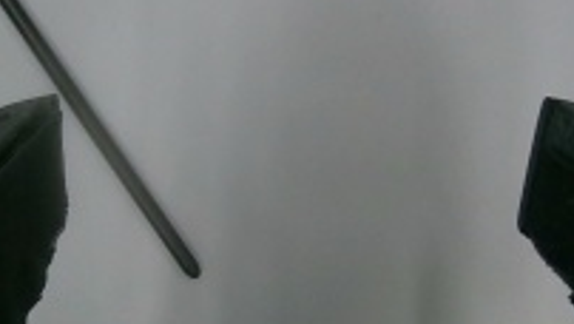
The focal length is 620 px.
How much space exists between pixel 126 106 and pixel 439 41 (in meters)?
0.122

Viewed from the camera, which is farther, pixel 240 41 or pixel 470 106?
pixel 470 106

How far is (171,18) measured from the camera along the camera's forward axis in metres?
0.214

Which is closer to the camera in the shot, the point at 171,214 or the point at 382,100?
the point at 171,214

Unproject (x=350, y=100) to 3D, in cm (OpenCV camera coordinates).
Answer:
(2.3, -2.3, 23.2)

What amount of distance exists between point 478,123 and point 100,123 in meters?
0.143

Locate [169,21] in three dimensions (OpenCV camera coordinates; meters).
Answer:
(-0.042, -0.050, 0.214)

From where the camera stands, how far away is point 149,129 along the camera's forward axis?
21.1 centimetres

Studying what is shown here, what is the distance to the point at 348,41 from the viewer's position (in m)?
0.232

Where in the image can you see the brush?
[72,95]

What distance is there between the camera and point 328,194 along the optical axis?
8.99 inches

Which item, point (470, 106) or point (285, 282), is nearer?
point (285, 282)

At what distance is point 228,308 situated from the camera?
21.8 centimetres

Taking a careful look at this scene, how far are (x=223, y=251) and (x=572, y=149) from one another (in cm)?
14.6

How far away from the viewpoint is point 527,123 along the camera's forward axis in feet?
0.825

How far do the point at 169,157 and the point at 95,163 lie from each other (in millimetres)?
25

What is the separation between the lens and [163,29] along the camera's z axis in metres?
0.213

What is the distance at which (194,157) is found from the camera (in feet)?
0.706
